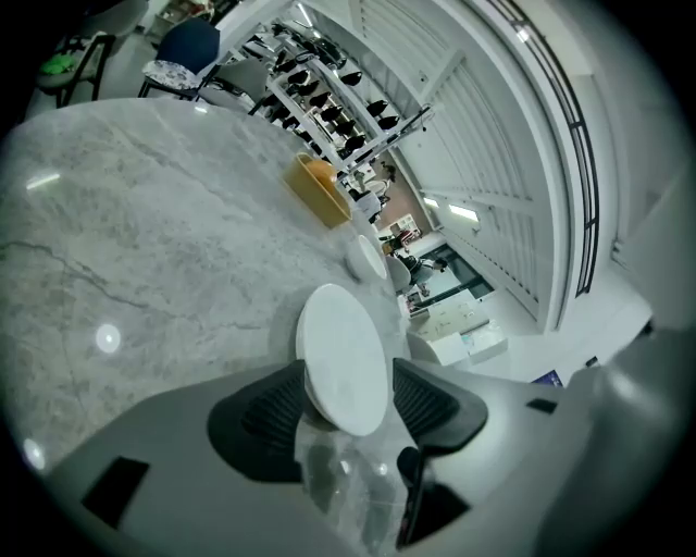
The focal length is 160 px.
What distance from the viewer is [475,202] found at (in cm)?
256.8

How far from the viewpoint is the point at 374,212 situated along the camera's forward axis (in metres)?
1.79

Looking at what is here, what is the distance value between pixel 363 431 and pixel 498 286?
4.16 metres

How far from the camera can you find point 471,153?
1.83 m

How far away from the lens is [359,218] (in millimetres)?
693

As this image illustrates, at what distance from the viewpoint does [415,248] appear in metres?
4.45

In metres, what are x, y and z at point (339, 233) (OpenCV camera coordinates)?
(-0.018, -0.108, 0.373)

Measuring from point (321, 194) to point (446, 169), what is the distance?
4079mm

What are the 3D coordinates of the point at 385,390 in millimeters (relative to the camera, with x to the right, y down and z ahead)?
(48, 139, 181)

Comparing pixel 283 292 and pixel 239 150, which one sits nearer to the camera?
pixel 283 292

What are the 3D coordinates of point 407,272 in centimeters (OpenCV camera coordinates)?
(25.6, -3.1, 68.1)

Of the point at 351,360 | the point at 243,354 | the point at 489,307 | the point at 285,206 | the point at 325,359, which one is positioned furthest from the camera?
the point at 489,307

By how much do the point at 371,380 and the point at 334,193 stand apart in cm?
38.0

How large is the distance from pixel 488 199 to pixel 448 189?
5.279 feet

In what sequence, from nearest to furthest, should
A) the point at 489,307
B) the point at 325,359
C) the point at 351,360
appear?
the point at 325,359, the point at 351,360, the point at 489,307

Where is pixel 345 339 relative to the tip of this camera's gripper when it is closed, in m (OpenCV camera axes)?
(-0.011, 0.016, 0.073)

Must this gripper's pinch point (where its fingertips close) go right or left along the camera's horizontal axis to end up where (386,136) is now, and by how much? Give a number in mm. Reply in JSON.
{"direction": "right", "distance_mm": 276}

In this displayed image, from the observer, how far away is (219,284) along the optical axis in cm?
10.1

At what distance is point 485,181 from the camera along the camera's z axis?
1938mm

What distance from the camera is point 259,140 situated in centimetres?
25.0

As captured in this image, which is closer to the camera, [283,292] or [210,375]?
[210,375]

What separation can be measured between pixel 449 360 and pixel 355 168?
9.207 ft

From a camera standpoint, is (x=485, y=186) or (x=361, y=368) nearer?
(x=361, y=368)

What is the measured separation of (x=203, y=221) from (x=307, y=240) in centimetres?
14.2

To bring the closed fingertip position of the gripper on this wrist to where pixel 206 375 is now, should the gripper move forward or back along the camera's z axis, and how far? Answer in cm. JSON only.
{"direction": "back", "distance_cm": 4.2}

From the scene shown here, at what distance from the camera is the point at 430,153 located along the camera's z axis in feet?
9.92

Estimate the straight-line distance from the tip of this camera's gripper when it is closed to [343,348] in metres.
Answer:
0.07
